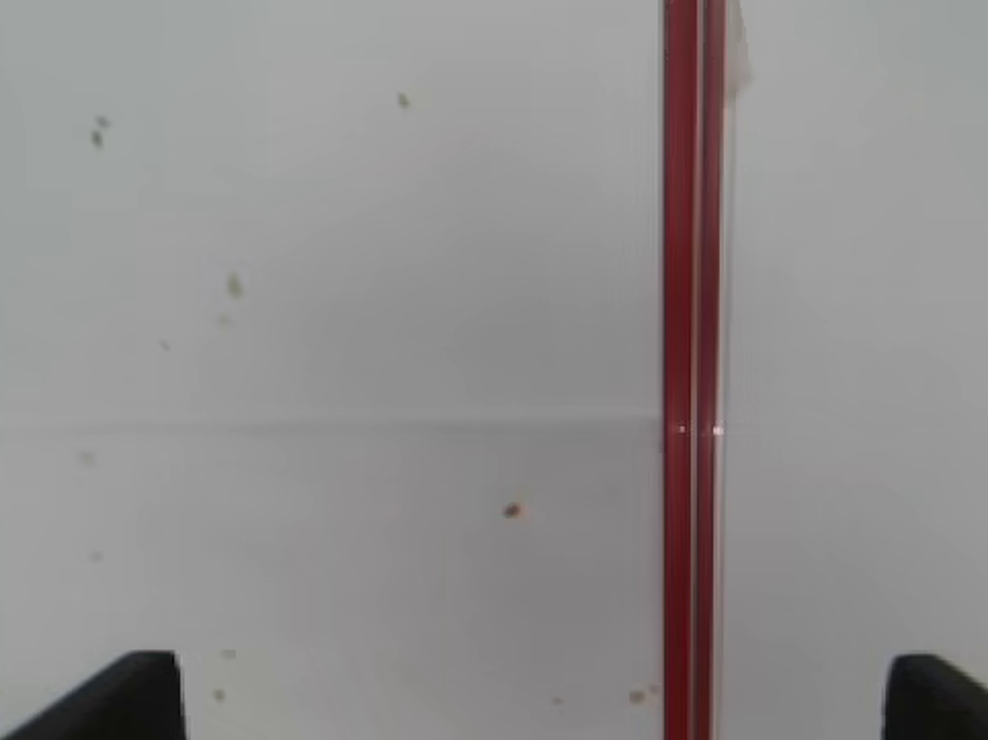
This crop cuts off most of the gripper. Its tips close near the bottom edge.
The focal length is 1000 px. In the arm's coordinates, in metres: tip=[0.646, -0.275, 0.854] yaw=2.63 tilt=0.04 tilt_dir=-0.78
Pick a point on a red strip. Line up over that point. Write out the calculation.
Red strip: pixel (693, 404)
Going straight down, the gripper lands at: (550, 467)
Gap right in the picture ≈ 0.027 m
Gap up in the picture ≈ 0.013 m
Picture right, in the arm's axes = (cos(yaw), sin(yaw)) = (cos(2.63), sin(2.63)) = (-0.872, 0.490)
Picture up, in the arm's axes = (-sin(yaw), cos(yaw)) = (-0.490, -0.872)
Move = gap right × picture right + gap up × picture up = 0.027 × (-0.872, 0.490) + 0.013 × (-0.490, -0.872) = (-0.030, 0.002) m
Goal = tip + move = (0.646, -0.275) + (-0.030, 0.002) = (0.616, -0.273) m
Length of the move = √((-0.030)² + 0.002²) = 0.030 m
Already lined up (within 0.02 m)? 0.030 ≥ 0.02, so no
